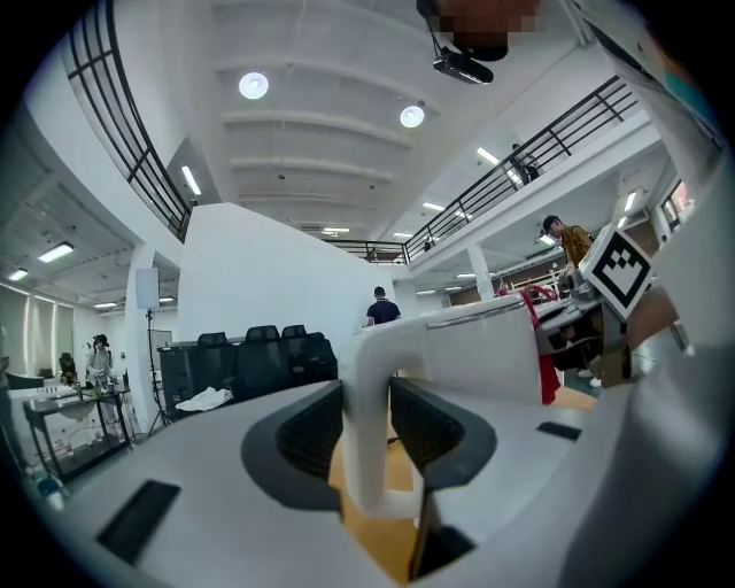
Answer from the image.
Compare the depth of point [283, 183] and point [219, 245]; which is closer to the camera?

point [219, 245]

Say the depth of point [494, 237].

3.36 m

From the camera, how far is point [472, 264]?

3.78 m

